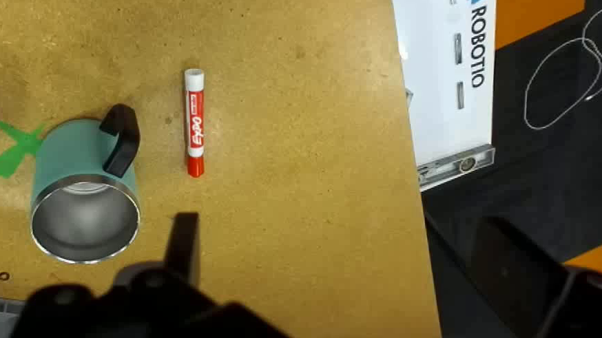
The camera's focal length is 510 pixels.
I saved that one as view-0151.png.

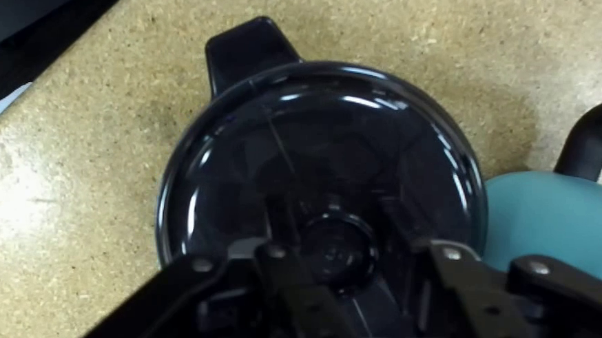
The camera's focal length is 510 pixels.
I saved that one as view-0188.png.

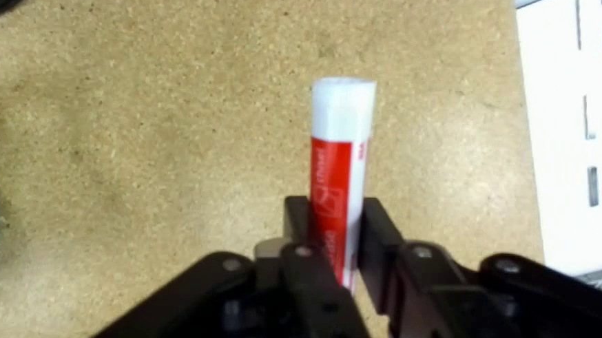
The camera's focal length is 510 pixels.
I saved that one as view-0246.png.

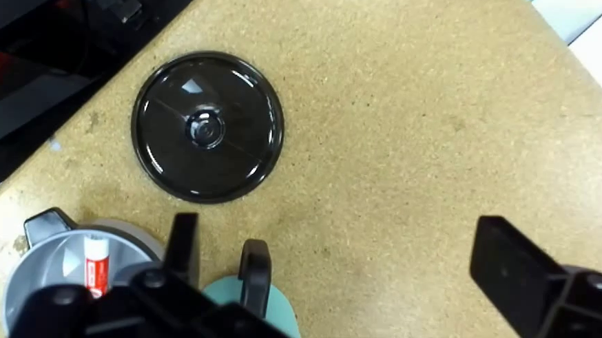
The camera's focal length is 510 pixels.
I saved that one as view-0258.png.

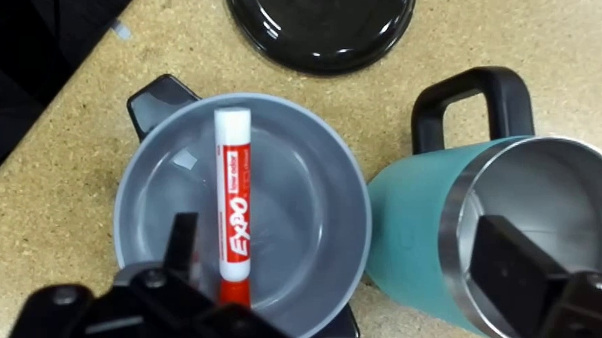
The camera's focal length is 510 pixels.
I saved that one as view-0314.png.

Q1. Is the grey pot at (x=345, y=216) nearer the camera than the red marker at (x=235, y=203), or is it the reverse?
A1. the red marker

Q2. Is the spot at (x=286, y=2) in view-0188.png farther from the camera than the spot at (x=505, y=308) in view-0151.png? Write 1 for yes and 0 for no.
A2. 1

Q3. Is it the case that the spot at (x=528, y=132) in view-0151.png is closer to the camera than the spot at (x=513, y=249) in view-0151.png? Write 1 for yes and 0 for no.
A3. 0

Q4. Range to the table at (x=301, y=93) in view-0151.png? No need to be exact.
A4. 21 inches

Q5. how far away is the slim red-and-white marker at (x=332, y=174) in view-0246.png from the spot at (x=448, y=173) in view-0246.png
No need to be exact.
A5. 8 inches

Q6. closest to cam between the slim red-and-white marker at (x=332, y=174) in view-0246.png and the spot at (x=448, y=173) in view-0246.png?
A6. the slim red-and-white marker at (x=332, y=174) in view-0246.png

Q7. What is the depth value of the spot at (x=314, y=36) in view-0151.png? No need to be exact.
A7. 20 inches

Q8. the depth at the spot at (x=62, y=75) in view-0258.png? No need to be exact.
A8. 41 inches

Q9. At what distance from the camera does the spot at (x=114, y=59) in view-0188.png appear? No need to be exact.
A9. 9 inches

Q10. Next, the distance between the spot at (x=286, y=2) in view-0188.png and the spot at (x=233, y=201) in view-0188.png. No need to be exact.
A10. 4 inches

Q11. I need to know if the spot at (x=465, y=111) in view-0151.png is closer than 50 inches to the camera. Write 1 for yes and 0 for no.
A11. 1

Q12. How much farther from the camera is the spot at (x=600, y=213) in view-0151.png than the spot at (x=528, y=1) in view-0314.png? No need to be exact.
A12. 74 inches

